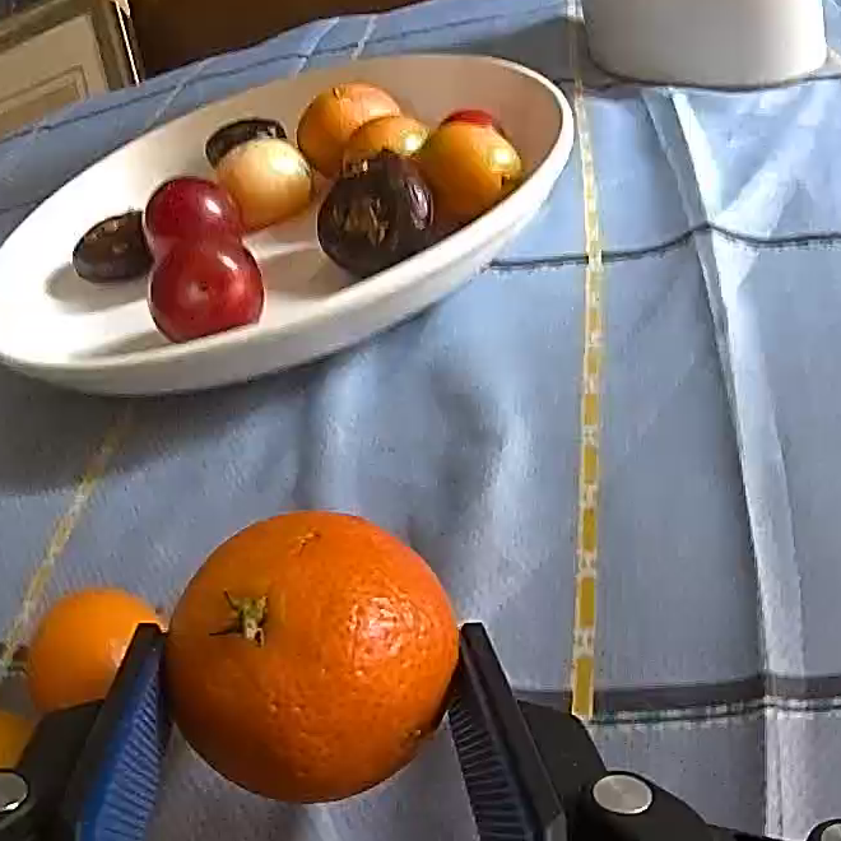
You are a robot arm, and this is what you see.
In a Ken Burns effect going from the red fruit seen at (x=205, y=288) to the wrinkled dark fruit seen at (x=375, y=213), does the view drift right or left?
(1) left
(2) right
2
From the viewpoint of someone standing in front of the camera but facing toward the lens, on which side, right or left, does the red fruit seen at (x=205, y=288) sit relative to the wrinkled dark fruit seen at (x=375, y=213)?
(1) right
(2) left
1
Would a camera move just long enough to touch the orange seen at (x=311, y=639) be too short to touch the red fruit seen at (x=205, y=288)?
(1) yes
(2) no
1
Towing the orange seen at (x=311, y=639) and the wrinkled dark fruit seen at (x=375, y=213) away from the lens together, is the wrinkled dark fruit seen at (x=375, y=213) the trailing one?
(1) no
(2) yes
1
